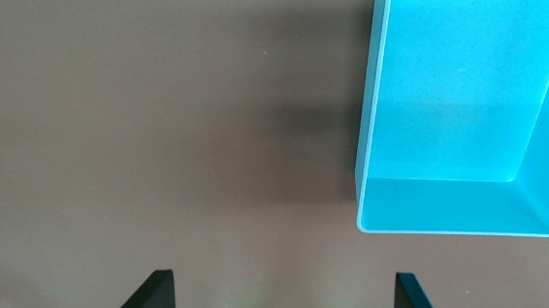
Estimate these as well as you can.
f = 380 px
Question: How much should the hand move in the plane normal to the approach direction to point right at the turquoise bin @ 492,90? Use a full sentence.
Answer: Aligning the claw with the turquoise bin @ 492,90 in gripper coordinates takes 228 millimetres to the right and 92 millimetres up.

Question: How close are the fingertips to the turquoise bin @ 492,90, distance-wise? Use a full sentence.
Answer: The gap between the jaw tips and the turquoise bin @ 492,90 is about 383 millimetres.

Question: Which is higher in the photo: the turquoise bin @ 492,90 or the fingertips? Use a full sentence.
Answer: The turquoise bin @ 492,90 is higher in the photo.

